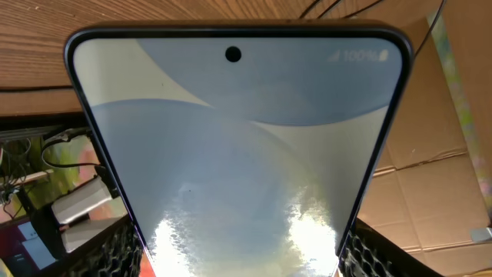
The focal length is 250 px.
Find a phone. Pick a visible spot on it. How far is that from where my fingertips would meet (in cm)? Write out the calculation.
Where the fingertips would meet: pixel (244, 227), depth ≈ 9.5 cm
Phone: pixel (240, 108), depth ≈ 6.3 cm
Ahead = object depth − fingertip depth = 6.3 − 9.5 = -3.2 cm
Right of the fingertips ≈ -0.1 cm
Down from the fingertips ≈ -4.1 cm
Distance = √(ahead² + right² + down²) = √((-3.2)² + (-0.1)² + (-4.1)²) = 5.2 cm
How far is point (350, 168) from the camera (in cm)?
7.2
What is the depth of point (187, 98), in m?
0.06
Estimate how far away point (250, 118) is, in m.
0.06
